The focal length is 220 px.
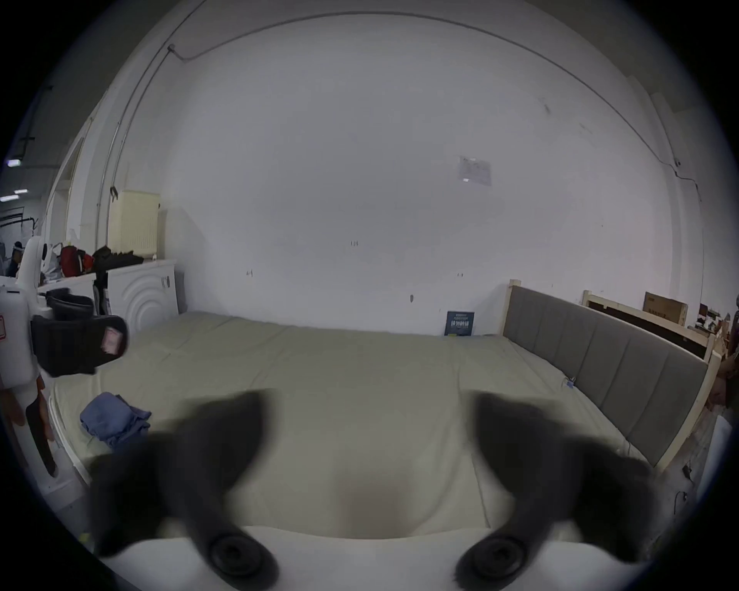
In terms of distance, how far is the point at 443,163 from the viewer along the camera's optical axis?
3.479 feet

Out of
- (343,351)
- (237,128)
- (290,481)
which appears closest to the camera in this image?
(290,481)

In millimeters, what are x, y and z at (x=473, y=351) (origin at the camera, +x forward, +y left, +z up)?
(923, -481, -261)

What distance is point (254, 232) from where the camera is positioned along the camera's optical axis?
45.82 inches

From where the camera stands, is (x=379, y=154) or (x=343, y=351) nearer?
(x=343, y=351)

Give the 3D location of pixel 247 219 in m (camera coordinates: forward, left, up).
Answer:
(1.148, 0.748, 0.467)

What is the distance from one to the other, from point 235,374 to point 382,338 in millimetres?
684

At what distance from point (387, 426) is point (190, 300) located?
1.601 m

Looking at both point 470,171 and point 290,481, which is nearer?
point 290,481

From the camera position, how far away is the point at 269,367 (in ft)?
2.291

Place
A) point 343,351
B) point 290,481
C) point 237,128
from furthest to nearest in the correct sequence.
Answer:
point 237,128, point 343,351, point 290,481

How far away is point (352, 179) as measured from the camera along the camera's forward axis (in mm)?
1097

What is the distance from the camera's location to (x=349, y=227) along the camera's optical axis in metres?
1.152

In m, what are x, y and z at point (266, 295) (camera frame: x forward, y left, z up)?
(1.235, 0.625, 0.000)

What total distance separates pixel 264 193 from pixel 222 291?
691mm

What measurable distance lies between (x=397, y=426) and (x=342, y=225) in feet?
3.272

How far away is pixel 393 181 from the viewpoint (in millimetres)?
1095

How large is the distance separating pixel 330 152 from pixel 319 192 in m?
0.255

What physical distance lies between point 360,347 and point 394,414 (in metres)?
0.446

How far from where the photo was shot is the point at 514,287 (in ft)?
3.561

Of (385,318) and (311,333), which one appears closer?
(311,333)

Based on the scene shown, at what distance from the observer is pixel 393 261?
1.183m

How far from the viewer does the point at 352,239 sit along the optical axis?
1164mm
